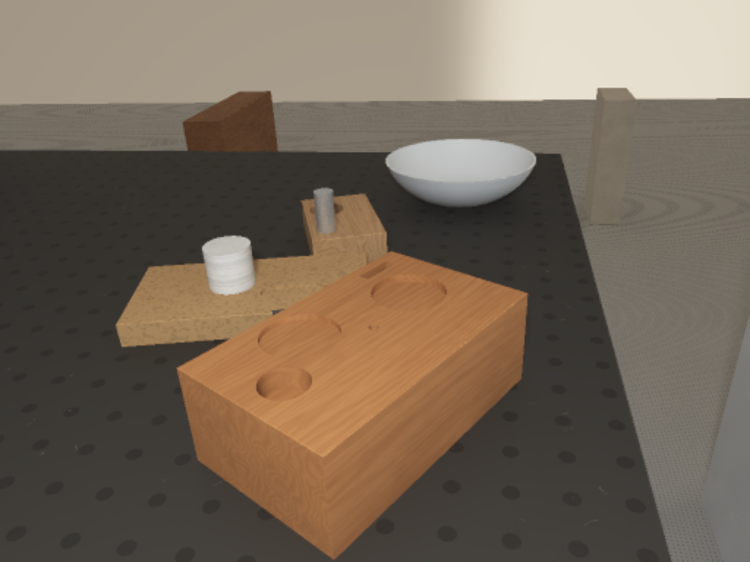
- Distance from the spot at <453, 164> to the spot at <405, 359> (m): 0.562 m
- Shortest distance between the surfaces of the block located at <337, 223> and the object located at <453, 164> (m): 0.048 m
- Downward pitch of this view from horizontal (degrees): 27 degrees
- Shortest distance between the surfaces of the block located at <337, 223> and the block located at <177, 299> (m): 0.011 m
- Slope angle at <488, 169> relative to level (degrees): 41 degrees
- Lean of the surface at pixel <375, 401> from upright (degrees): 89 degrees
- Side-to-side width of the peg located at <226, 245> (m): 0.043 m
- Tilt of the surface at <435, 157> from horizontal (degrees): 53 degrees
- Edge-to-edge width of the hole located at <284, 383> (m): 0.032 m
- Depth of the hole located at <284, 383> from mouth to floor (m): 0.016 m
